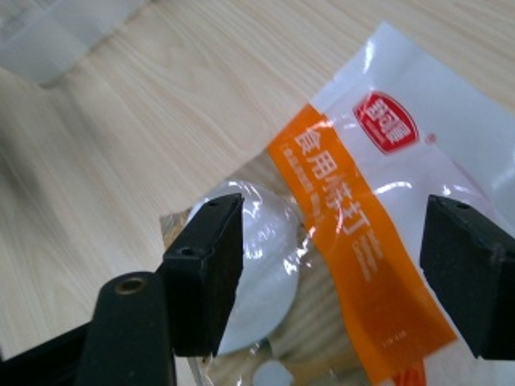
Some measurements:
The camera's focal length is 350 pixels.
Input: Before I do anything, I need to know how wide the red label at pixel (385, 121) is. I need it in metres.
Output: Approximately 0.020 m
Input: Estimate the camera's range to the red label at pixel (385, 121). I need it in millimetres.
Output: Approximately 175 mm
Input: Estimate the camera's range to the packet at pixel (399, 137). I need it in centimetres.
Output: Approximately 16.5 cm
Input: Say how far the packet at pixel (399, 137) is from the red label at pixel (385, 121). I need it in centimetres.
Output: Approximately 1.5 cm
